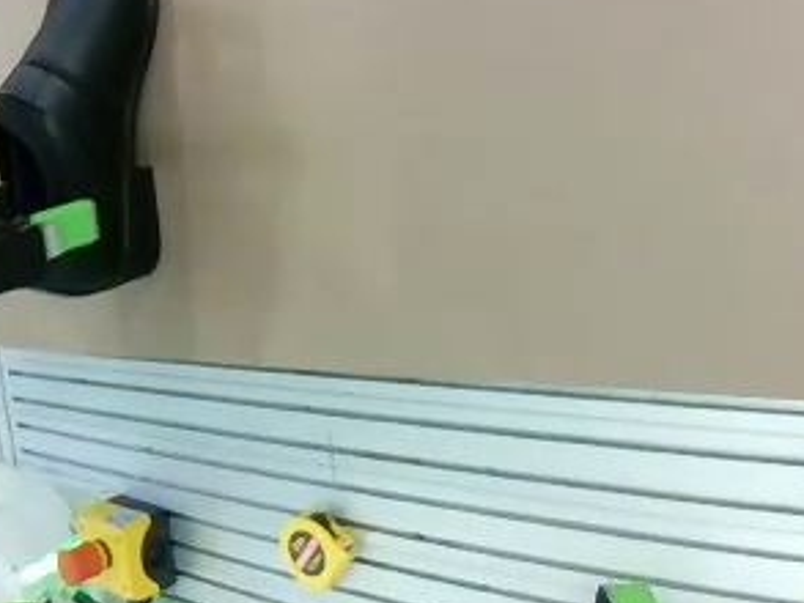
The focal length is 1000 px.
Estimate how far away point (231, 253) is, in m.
0.592
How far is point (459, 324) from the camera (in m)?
0.497
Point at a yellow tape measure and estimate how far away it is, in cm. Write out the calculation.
Position in the image: (314, 544)
Endpoints: (288, 526), (341, 571)
Apparent size = sqrt((341 - 288)^2 + (571 - 526)^2) = 70 px
Physical size: about 5.6 cm
Depth = focal length * physical size / apparent size = 1000 * 5.6 / 70 = 80.0 cm
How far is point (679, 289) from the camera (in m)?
0.417
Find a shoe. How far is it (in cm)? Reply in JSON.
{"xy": [64, 119], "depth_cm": 55.0}
